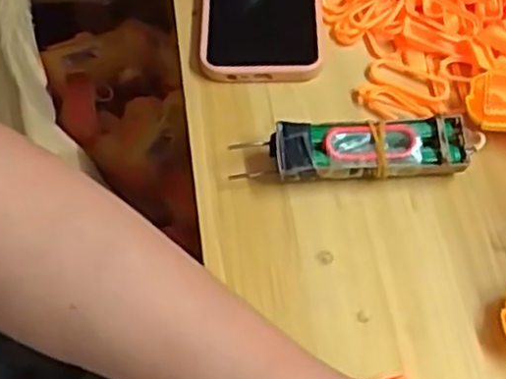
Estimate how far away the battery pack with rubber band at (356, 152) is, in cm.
41.8
